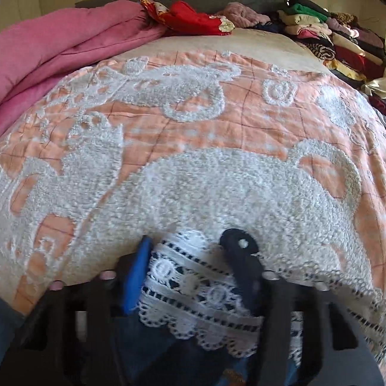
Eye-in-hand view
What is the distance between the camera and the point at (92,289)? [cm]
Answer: 6.3 cm.
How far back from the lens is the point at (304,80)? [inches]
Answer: 11.1 in.
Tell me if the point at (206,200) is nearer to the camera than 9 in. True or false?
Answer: True.
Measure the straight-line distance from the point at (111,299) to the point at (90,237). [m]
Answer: 0.074 m.
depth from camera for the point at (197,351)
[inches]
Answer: 2.9 in.
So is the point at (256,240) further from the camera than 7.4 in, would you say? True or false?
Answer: False.
